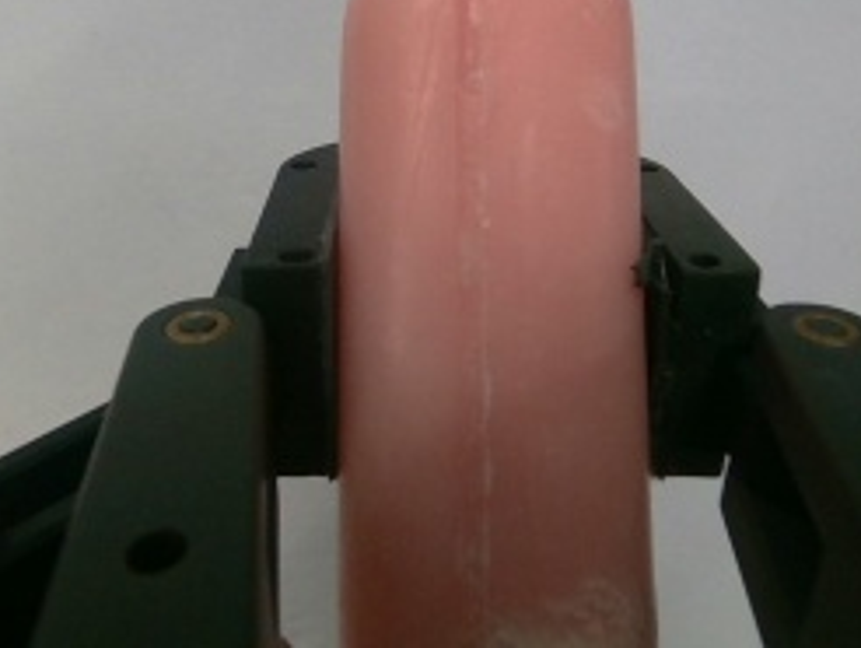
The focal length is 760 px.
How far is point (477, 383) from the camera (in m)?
0.076
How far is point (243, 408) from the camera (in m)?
0.066
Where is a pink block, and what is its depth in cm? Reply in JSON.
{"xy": [453, 404], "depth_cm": 7.6}
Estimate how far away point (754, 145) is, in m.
0.191
